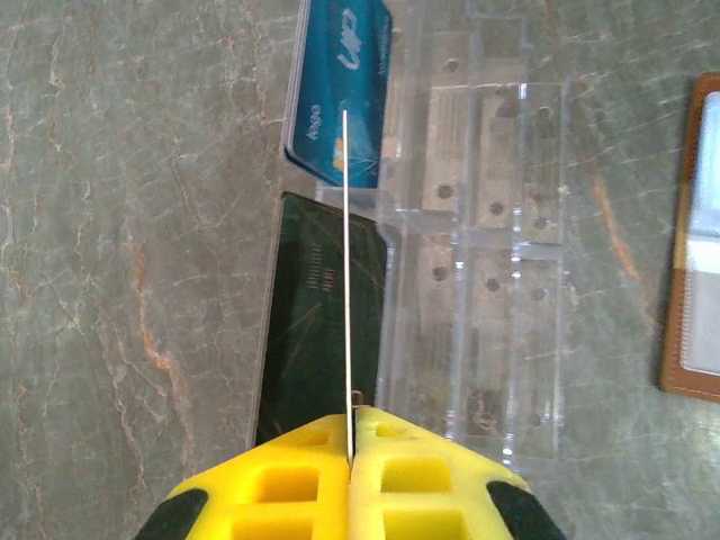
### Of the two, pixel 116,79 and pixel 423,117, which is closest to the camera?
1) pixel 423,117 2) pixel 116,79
1

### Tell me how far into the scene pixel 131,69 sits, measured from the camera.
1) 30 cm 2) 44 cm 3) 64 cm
1

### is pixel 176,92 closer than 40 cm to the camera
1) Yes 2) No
1

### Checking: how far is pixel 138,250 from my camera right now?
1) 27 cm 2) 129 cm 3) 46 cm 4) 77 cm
1

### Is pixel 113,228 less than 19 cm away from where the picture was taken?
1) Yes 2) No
2

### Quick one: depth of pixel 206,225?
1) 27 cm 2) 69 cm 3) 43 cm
1

